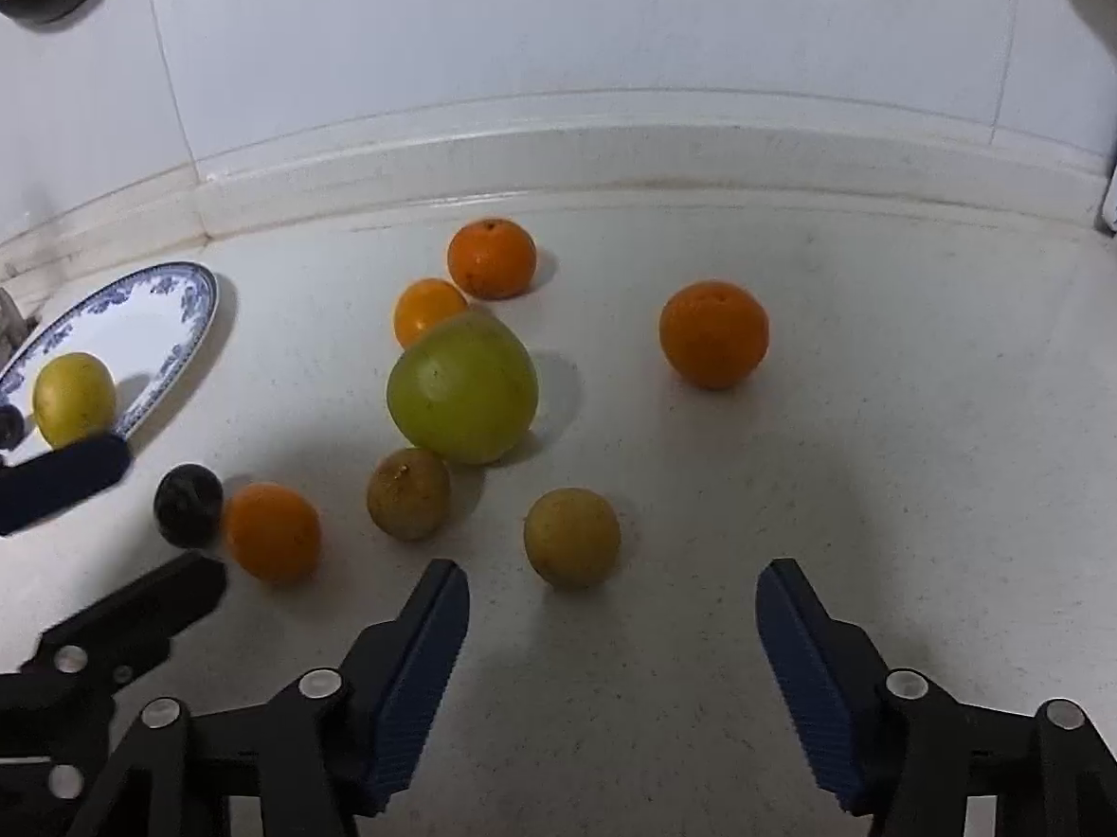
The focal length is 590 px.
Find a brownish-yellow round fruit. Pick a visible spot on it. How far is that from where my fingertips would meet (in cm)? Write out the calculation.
Where the fingertips would meet: pixel (617, 572), depth ≈ 12.9 cm
Brownish-yellow round fruit: pixel (411, 485), depth ≈ 16.2 cm
Ahead = object depth − fingertip depth = 16.2 − 12.9 = 3.3 cm
Right of the fingertips ≈ -6.0 cm
Down from the fingertips ≈ -1.5 cm
Straight-line distance = √(ahead² + right² + down²) = √(3.3² + (-6.0)² + (-1.5)²) = 7.0 cm
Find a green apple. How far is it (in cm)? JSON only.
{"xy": [463, 390], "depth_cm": 16.8}
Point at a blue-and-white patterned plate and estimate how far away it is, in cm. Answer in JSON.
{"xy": [142, 327], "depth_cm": 26.9}
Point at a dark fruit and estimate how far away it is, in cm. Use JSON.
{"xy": [189, 497], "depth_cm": 16.0}
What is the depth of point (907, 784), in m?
0.053
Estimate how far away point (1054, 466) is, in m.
0.184
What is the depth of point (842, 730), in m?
0.068
